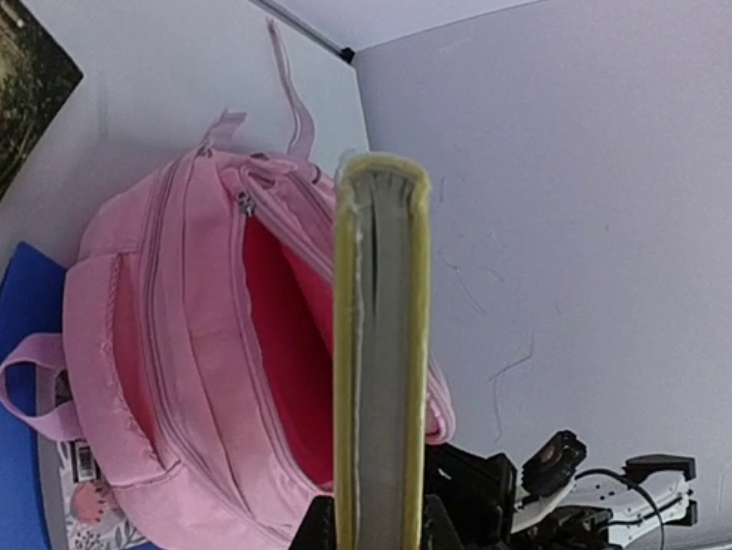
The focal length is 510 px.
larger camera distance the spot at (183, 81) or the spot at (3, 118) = The spot at (183, 81)
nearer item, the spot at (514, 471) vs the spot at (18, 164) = The spot at (18, 164)
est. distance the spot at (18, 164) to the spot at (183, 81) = 22.5cm
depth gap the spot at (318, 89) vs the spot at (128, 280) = 45.1cm
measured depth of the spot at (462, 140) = 86.0cm
